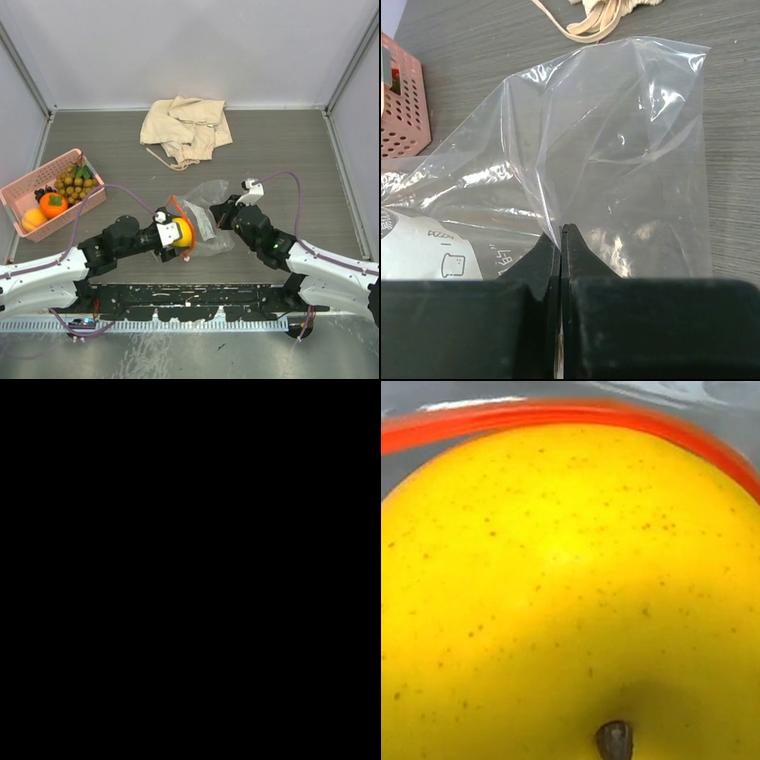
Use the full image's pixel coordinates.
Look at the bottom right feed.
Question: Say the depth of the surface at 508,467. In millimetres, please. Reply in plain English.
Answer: The surface at 508,467 is at a depth of 88mm.

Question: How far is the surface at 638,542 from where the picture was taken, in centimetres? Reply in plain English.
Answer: The depth of the surface at 638,542 is 8.1cm.

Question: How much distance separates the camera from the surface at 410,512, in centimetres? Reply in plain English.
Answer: In this image, the depth of the surface at 410,512 is roughly 8.8cm.

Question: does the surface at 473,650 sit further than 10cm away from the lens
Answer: No

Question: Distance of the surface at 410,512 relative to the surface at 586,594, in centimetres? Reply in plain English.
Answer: The surface at 586,594 and the surface at 410,512 are 2.8cm apart.

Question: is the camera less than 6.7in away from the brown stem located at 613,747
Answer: Yes

